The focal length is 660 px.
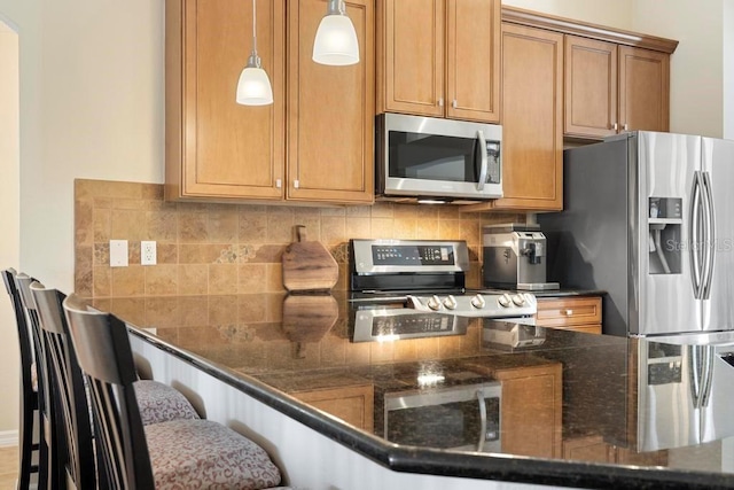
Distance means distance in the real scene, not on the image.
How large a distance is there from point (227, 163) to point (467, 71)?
141 cm

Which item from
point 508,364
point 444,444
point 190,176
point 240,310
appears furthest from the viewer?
point 190,176

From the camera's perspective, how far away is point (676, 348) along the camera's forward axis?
141 centimetres

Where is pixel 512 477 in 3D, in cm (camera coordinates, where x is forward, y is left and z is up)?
(61, -13, -22)

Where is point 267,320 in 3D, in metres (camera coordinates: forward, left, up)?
(1.96, 0.30, -0.23)

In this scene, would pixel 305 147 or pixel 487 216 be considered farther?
pixel 487 216

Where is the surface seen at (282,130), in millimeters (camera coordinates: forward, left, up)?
(3117, 399, 543)

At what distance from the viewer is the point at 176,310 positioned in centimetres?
232

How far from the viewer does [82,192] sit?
3033mm

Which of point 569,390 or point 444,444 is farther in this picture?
point 569,390

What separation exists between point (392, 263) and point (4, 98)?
2383 millimetres

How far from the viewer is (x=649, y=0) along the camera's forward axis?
15.0 feet

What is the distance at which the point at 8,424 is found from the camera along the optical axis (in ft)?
11.4

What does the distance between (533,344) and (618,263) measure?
2.40 meters

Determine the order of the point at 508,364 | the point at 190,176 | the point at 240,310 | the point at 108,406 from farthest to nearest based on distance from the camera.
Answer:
the point at 190,176 > the point at 240,310 > the point at 508,364 > the point at 108,406

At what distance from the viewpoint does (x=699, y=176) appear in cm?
366

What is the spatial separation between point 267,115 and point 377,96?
60cm

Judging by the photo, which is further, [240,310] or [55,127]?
[55,127]

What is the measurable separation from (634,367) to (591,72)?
10.7 feet

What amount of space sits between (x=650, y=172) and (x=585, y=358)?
2.62 meters

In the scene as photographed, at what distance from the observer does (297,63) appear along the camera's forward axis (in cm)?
314

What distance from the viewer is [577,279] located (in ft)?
12.6

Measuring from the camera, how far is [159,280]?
3168 mm
